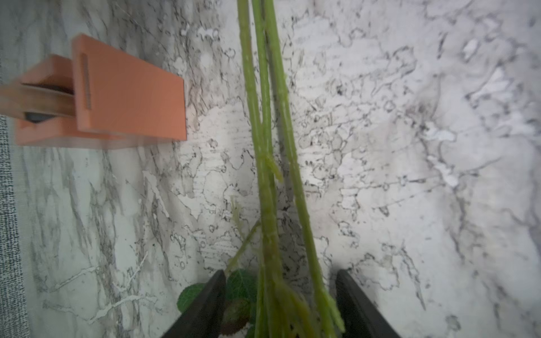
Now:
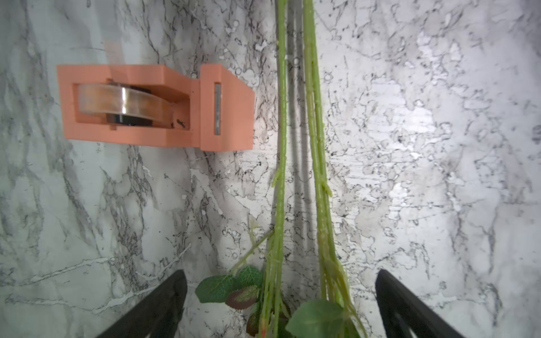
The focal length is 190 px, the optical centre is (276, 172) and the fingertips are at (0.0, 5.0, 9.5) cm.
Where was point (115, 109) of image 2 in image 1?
[16, 108]
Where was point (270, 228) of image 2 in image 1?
[211, 230]
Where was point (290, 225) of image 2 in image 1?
[229, 226]
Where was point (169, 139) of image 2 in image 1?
[64, 127]
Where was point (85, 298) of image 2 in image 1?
[83, 307]
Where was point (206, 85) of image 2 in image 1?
[76, 60]
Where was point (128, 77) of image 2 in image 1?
[32, 75]
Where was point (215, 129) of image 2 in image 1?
[85, 104]
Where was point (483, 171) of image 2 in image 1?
[487, 109]
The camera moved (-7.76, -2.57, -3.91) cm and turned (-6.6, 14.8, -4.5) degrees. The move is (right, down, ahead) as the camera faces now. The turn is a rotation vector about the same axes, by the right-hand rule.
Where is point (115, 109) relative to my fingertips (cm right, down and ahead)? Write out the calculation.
Match in image 1: (16, 108)
Lens distortion: small
With the camera's turn undone = (16, 108) rotated by (6.6, -14.8, 4.5) degrees = (-236, -9)
Parallax in x = -236 - 115 = -351 px
Pixels from centre = -236 - 276 = -512 px
Depth = (focal length × move right - pixels from centre × move ahead) / parallax = (190 × (-7.76) - (-512) × (-3.91)) / (-351) = (-1474.4 - 2001.92) / (-351) = -3476.32 / (-351) = 9.9 cm
Right of the camera ≈ -8.5 cm
Down from the camera ≈ -3.1 cm
Offset = (right, down, depth) - fingertips = (-8.5, -3.1, 9.9) - (0.0, 5.0, 9.5) = (-8.5, -8.1, 0.4) cm
Between the fingers? no
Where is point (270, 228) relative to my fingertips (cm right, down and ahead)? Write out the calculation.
Match in image 1: (211, 230)
Lens distortion: small
With the camera's turn undone = (211, 230) rotated by (6.6, -14.8, 4.5) degrees = (148, 205)
Parallax in x = 148 - 270 = -122 px
Pixels from centre = 148 - 276 = -128 px
Depth = (focal length × move right - pixels from centre × move ahead) / parallax = (190 × (-7.76) - (-128) × (-3.91)) / (-122) = (-1474.4 - 500.48) / (-122) = -1974.88 / (-122) = 16.2 cm
Right of the camera ≈ -0.5 cm
Down from the camera ≈ 4.4 cm
Offset = (right, down, depth) - fingertips = (-0.5, 4.4, 16.2) - (0.0, 5.0, 9.5) = (-0.5, -0.6, 6.7) cm
Between the fingers? no
